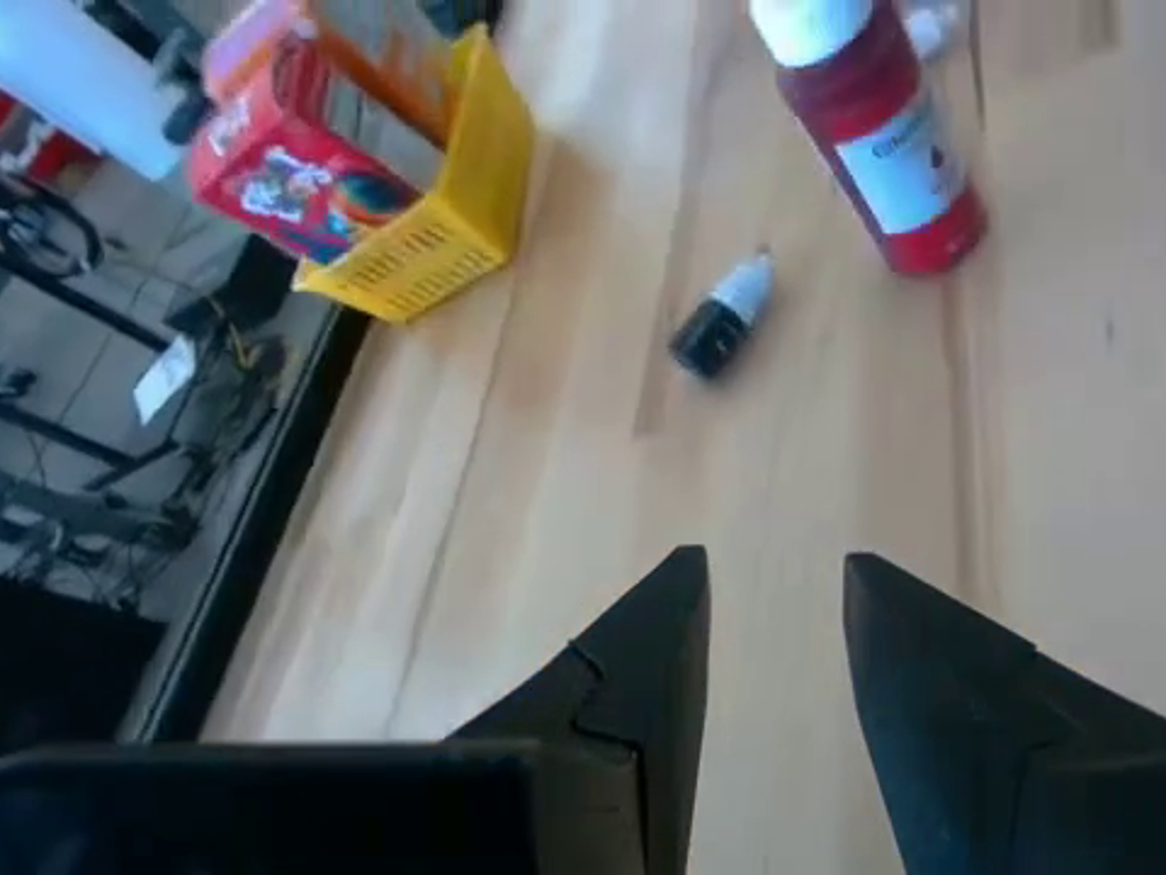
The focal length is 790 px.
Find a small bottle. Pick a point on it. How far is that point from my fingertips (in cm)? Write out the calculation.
Where the fingertips would meet: at (777, 582), depth ≈ 11.0 cm
Small bottle: at (851, 74), depth ≈ 19.3 cm
Ahead = object depth − fingertip depth = 19.3 − 11.0 = 8.3 cm
Right of the fingertips ≈ 2.6 cm
Down from the fingertips ≈ -11.0 cm
Straight-line distance = √(ahead² + right² + down²) = √(8.3² + 2.6² + (-11.0)²) = 14.0 cm
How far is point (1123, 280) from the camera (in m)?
0.206
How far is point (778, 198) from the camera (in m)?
0.305
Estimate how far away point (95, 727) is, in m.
2.116
